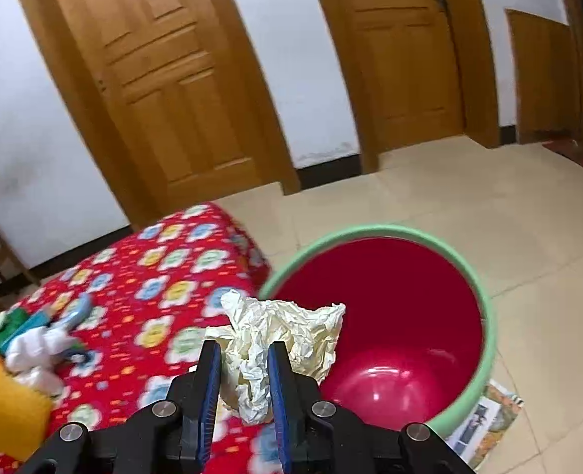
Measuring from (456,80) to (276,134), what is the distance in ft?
4.15

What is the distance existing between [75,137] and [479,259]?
192.9 cm

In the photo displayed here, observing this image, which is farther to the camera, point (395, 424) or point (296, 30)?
point (296, 30)

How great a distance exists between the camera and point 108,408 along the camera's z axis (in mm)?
191

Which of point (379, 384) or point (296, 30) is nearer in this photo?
point (379, 384)

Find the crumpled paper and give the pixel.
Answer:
(284, 333)

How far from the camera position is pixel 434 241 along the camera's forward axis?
295 millimetres

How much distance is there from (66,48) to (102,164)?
73.2 cm

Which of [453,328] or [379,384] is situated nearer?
[453,328]

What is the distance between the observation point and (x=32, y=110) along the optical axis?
112.8 centimetres

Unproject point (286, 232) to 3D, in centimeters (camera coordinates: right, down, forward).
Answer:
(-2.4, -2.1, 138.2)

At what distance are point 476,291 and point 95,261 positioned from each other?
0.51 meters

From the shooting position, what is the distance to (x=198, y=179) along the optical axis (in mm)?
1743

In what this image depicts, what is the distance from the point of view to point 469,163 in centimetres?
149.1

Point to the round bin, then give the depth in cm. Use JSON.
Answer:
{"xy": [484, 309], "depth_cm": 22.4}

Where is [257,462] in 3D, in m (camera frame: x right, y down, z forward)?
(-0.016, 0.129, 0.143)

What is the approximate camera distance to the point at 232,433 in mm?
161

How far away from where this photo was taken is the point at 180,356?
0.732 feet

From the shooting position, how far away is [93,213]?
1545 millimetres
